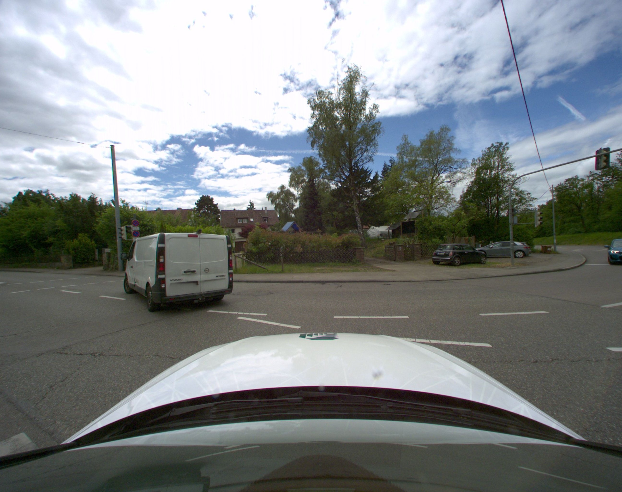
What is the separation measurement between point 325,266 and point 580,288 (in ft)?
35.7

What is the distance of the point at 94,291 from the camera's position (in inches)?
357

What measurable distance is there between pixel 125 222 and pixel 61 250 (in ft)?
42.3

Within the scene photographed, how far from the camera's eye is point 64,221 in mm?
21623

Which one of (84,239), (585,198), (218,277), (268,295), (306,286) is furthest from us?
(585,198)

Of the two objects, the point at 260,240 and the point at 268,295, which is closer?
the point at 268,295

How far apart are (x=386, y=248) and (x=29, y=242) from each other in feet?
113

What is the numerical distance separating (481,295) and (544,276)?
638 centimetres

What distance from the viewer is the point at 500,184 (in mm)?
29439

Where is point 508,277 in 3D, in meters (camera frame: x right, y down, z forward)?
(8.67, 1.45, 10.42)

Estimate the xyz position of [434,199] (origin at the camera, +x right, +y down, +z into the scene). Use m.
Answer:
(13.01, -4.81, 25.34)

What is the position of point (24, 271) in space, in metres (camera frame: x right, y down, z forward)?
(-27.31, 2.47, 21.88)

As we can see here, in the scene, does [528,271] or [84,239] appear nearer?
[528,271]

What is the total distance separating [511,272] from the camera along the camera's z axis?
11600 millimetres

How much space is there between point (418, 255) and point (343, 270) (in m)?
7.72

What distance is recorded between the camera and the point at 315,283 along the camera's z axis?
32.4ft

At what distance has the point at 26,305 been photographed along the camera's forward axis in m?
6.90

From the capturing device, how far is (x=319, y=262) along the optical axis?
1572cm

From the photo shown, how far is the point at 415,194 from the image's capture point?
29.3m

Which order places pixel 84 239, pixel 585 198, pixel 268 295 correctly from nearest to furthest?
pixel 268 295
pixel 84 239
pixel 585 198

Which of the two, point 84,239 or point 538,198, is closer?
point 84,239

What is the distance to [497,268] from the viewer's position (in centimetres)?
1262

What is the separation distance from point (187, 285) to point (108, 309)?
282cm
